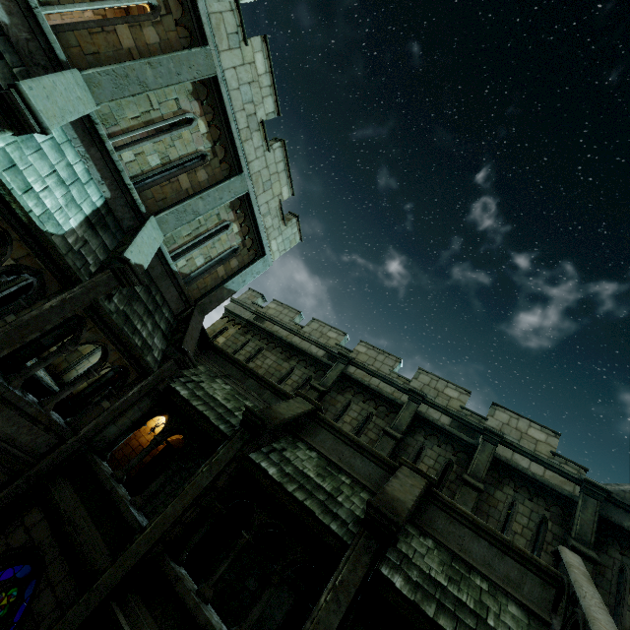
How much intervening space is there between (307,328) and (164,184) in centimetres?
951

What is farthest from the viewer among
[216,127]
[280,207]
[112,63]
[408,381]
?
[408,381]

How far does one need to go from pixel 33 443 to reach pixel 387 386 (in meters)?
11.3

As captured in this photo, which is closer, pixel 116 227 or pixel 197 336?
pixel 116 227

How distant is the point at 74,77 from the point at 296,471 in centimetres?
963

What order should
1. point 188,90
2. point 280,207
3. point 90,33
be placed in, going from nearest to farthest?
point 90,33, point 188,90, point 280,207

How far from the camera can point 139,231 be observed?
7.94 m

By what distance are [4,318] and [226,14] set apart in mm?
9053

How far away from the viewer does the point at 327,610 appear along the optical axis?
5164 millimetres

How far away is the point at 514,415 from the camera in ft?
38.3

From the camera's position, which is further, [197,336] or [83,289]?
[197,336]

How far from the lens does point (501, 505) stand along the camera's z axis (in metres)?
9.95

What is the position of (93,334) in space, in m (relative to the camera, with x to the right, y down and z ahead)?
(-5.35, 0.46, 7.59)

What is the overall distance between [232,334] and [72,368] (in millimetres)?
7576

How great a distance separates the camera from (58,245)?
623cm

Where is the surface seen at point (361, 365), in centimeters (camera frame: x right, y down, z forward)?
(208, 226, 1404)

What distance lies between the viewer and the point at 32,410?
692cm

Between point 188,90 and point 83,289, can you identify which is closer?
point 83,289

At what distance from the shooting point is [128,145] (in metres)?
7.79

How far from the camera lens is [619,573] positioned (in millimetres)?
8695

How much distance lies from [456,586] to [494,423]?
23.0ft

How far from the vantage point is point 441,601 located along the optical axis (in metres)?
5.52

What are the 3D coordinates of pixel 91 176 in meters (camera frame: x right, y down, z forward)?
(-5.16, -3.19, 7.26)
